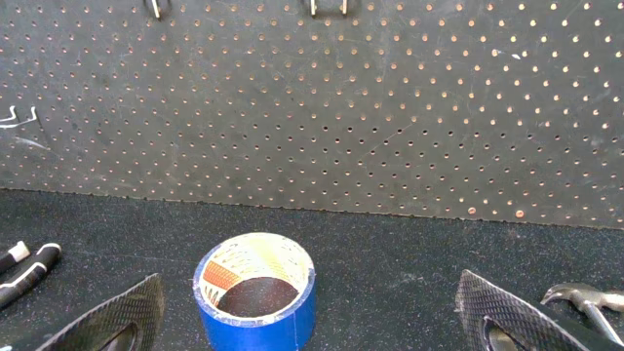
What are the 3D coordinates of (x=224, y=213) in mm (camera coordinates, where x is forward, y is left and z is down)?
(383, 103, 41)

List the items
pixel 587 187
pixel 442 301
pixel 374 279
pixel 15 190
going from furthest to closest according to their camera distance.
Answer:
pixel 15 190
pixel 587 187
pixel 374 279
pixel 442 301

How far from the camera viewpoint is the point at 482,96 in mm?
302

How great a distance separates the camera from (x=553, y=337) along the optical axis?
0.063 meters

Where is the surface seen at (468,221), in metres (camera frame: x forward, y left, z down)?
(0.359, -0.179, 0.049)

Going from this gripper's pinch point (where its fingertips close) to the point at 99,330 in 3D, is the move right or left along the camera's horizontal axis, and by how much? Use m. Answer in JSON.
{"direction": "left", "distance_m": 0.046}

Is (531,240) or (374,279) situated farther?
(531,240)

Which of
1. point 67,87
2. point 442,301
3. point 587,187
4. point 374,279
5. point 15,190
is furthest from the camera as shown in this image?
point 15,190

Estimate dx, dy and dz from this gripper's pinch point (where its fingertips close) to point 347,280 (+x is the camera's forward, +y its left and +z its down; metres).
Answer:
(0.192, -0.034, 0.062)

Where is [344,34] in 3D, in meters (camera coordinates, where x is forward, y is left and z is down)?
(0.294, -0.032, -0.133)

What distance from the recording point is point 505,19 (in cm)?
27.2

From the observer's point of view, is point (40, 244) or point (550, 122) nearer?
point (550, 122)

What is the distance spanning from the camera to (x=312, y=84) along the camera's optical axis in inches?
12.53

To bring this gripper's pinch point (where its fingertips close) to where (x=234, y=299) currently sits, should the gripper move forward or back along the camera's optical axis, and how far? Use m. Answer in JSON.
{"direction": "forward", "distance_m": 0.178}

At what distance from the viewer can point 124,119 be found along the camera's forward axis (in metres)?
0.366

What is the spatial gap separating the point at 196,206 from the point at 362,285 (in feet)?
0.742

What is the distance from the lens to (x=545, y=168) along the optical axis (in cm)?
32.4

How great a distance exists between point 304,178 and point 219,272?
5.74 inches

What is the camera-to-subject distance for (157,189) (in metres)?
0.403

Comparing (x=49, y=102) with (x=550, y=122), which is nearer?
(x=550, y=122)

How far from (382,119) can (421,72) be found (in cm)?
5.6

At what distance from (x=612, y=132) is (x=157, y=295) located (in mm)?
399

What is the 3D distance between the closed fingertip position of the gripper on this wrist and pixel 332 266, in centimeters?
21.4

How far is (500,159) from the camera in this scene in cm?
32.6

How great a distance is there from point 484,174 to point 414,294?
152mm

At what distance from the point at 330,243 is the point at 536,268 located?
197 millimetres

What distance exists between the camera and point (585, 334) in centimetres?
6.4
